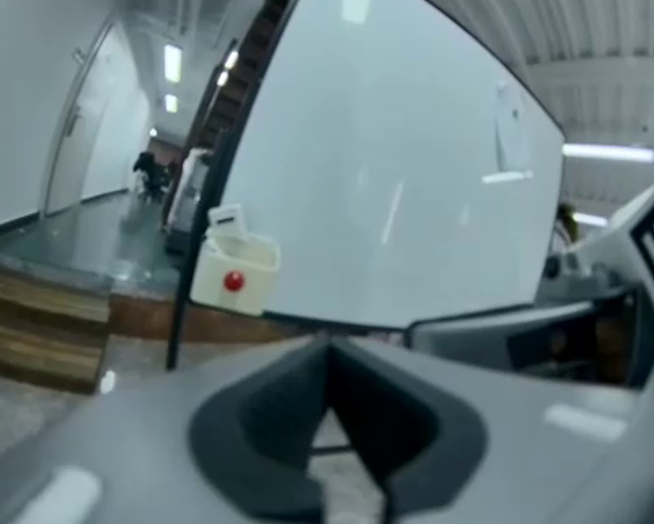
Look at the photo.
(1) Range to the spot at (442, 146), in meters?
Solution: 0.550 m from the camera.
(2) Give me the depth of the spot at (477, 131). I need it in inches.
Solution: Depth: 22.7 in.
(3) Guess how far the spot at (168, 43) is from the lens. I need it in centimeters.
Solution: Roughly 211.0 cm from the viewpoint.
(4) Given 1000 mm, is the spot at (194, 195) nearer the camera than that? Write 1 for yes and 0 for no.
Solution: 0
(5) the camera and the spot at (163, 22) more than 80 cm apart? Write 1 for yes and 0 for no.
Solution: 1
